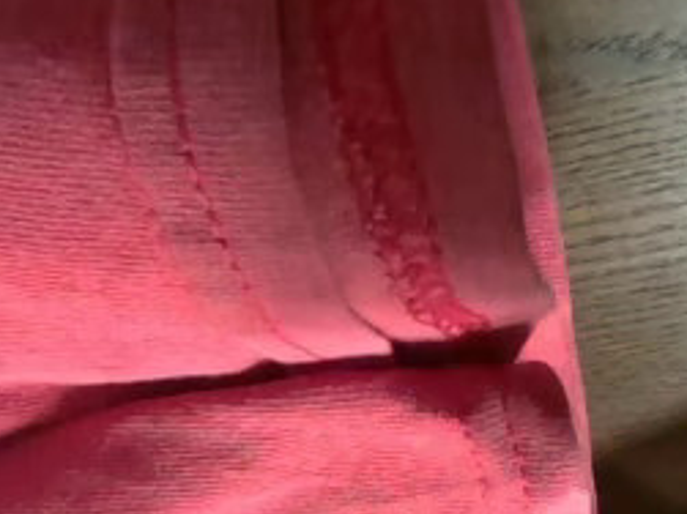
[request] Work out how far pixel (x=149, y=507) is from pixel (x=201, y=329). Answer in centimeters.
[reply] 3.6
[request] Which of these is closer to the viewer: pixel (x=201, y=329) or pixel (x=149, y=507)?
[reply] pixel (x=201, y=329)
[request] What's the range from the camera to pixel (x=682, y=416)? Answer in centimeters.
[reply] 13.4
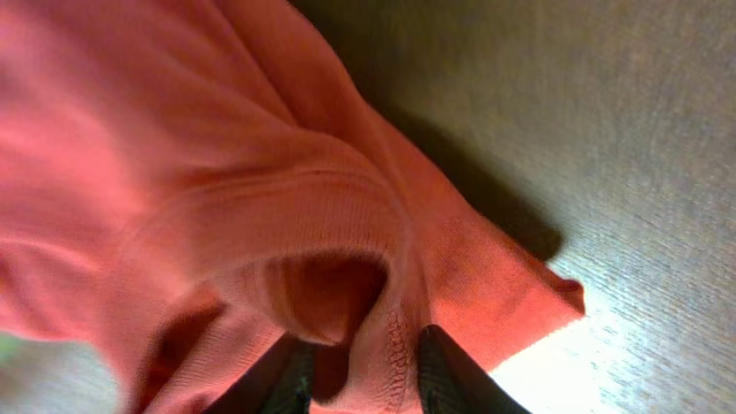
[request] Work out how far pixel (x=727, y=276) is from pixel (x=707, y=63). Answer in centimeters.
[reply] 7.1
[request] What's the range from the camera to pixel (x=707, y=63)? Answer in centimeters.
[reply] 10.5
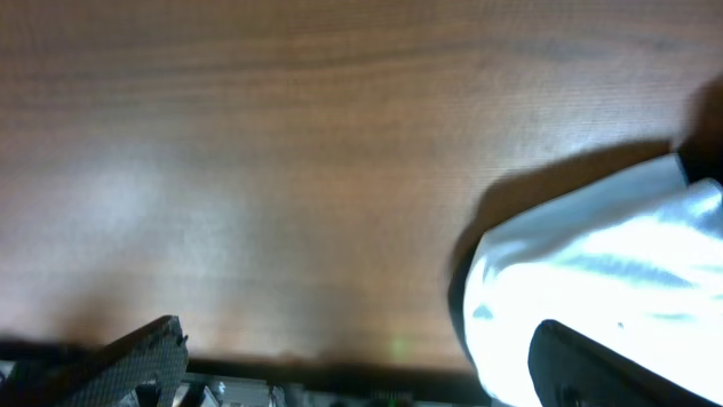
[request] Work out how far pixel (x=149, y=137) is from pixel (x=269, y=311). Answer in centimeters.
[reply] 20.2
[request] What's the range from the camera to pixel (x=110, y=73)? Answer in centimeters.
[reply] 26.7
